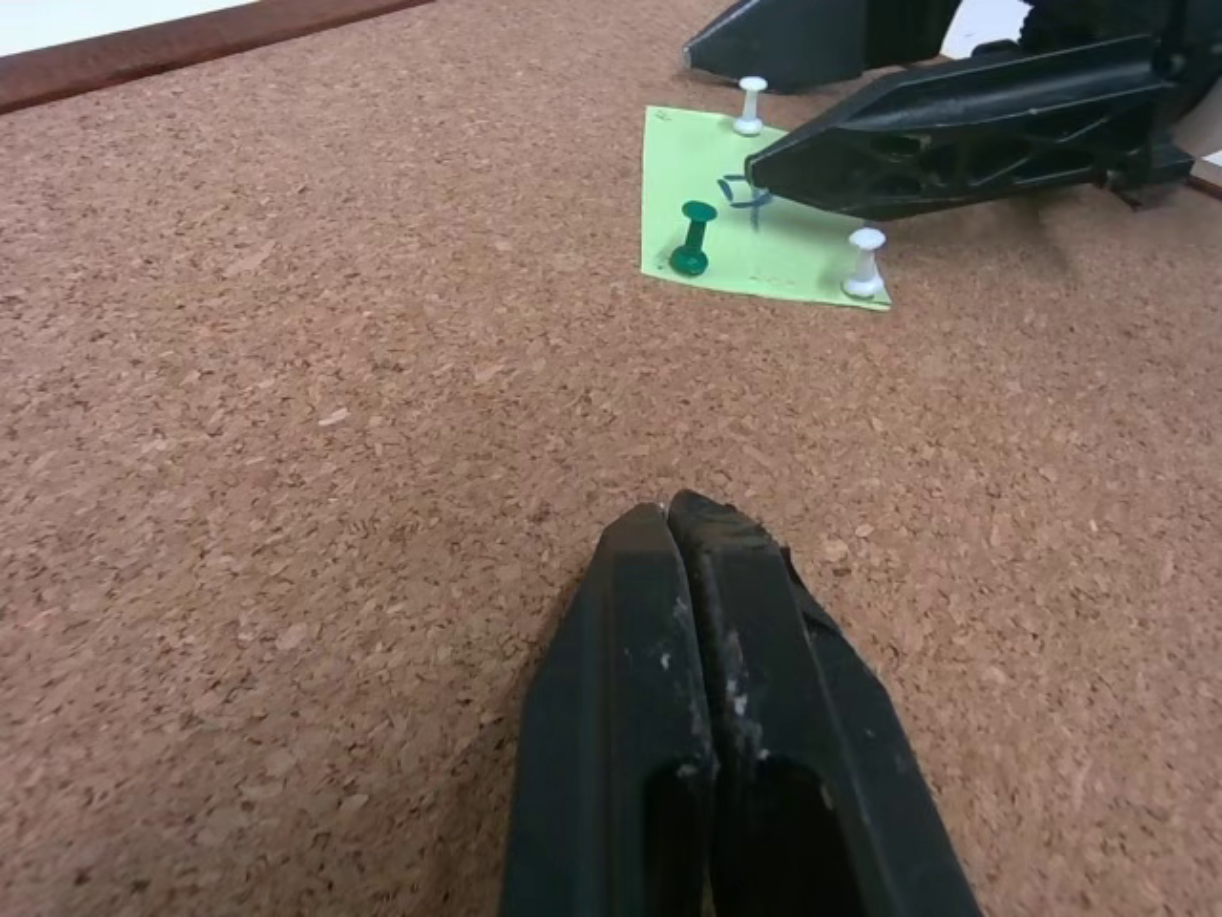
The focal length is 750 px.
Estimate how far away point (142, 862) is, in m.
0.07
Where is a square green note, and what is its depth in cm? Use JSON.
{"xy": [795, 253], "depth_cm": 15.9}
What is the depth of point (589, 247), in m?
0.15
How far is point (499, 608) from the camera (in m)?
0.10
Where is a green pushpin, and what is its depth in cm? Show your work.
Location: (690, 258)
Endpoints: (686, 273), (700, 202)
Apparent size = √((700 - 686)² + (273 - 202)²) = 72 px
Actual size ≈ 1.4 cm
Distance from the camera = focal length · actual size / apparent size = 750 · 1.4 / 72 = 14.6 cm
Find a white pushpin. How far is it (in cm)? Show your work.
Location: (867, 239)
Endpoints: (862, 297), (865, 228)
Apparent size = √((865 - 862)² + (297 - 228)²) = 69 px
Actual size ≈ 1.4 cm
Distance from the camera = focal length · actual size / apparent size = 750 · 1.4 / 69 = 15.2 cm
